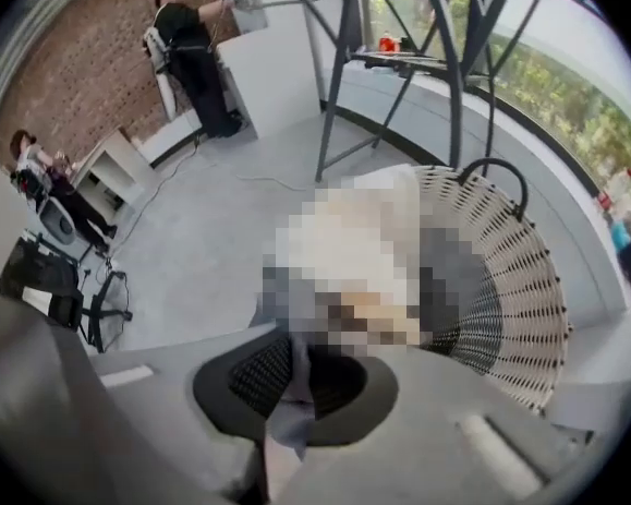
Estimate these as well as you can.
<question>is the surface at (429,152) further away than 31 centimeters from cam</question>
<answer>yep</answer>
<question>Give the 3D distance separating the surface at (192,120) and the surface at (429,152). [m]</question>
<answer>Around 2.305 meters.</answer>
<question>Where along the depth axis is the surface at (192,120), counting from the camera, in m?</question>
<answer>Maybe 1.271 meters.</answer>
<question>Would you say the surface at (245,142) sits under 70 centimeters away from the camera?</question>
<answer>nope</answer>
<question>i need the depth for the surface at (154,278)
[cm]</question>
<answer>Somewhere near 72.7 centimeters.</answer>
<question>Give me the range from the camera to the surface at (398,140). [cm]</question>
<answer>78.2 centimeters from the camera.</answer>
